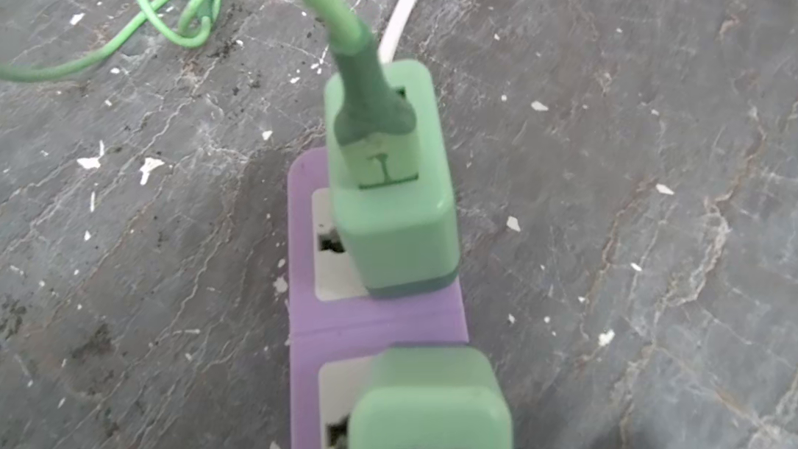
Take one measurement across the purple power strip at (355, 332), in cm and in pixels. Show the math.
Physical size ≈ 4.8 cm
Edges: (290, 334), (466, 330)
Size in the image = √((466 − 290)² + (334 − 330)²) = 176 px
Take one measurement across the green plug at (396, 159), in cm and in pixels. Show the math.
Physical size ≈ 2.5 cm
Edges: (329, 170), (446, 151)
Size in the image = √((446 − 329)² + (170 − 151)²) = 119 px
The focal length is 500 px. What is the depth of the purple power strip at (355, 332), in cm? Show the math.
Distance = focal length × physical size ÷ size in the image = 500 × 4.8 ÷ 176 = 13.6 cm
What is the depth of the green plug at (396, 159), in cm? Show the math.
Distance = focal length × physical size ÷ size in the image = 500 × 2.5 ÷ 119 = 10.5 cm
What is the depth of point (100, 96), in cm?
20.9
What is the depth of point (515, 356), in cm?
16.3
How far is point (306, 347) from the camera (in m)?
0.135
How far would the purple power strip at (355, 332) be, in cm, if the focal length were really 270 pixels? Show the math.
Distance = focal length × physical size ÷ size in the image = 270 × 4.8 ÷ 176 = 7.4 cm
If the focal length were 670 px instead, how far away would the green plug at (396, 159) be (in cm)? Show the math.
Distance = focal length × physical size ÷ size in the image = 670 × 2.5 ÷ 119 = 14.1 cm
